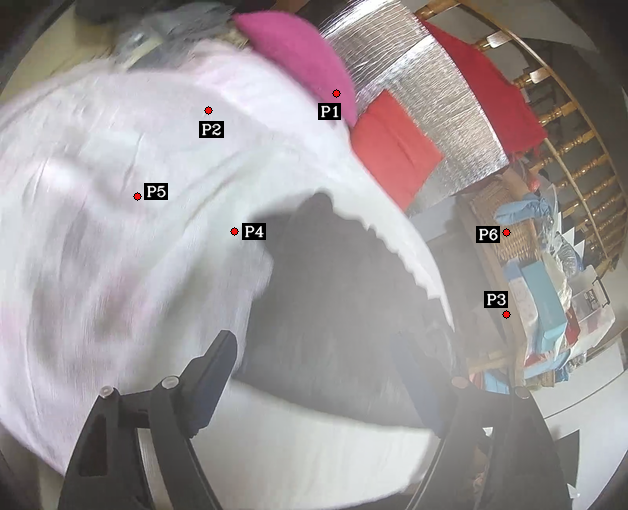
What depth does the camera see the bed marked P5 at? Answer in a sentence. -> The bed marked P5 is at a depth of 19.0cm.
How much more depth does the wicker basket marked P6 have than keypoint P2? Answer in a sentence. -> From the camera, the wicker basket marked P6 is more distant than keypoint P2 by 40.5cm.
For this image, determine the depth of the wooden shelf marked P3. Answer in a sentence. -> The wooden shelf marked P3 lies at roughly 65.2cm from the camera.
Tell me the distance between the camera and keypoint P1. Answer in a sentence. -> Keypoint P1 appears at a camera distance of 47.5cm.
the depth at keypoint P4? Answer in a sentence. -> By my estimate, keypoint P4 is 26.8cm from the camera.
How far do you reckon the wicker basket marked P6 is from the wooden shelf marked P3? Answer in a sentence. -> Taking depth into account, the wicker basket marked P6 and the wooden shelf marked P3 are 33.3cm apart.
